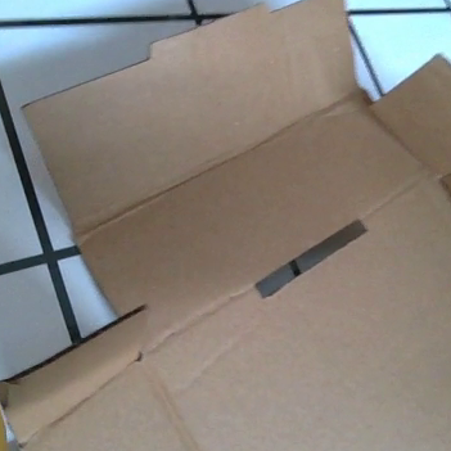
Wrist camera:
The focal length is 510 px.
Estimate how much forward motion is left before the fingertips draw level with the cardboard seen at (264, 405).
About 8.5 centimetres.
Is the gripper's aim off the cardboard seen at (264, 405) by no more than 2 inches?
No.
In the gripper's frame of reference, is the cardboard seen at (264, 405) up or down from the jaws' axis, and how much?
8.0 centimetres down.
